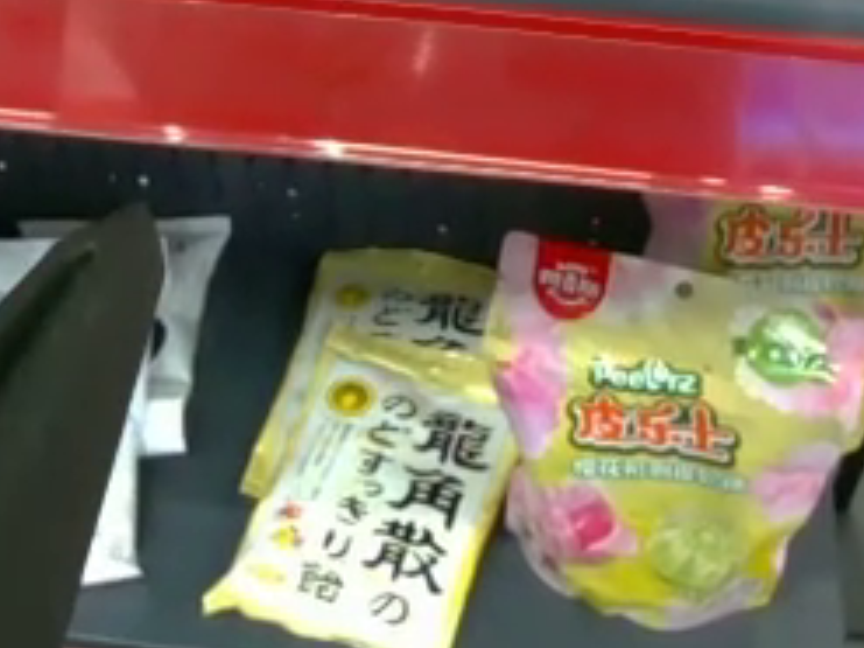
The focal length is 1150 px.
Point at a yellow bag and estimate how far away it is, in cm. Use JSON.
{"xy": [376, 513], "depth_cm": 61.9}
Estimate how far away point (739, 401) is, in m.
0.509
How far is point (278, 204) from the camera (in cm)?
75.3
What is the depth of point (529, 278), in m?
0.530
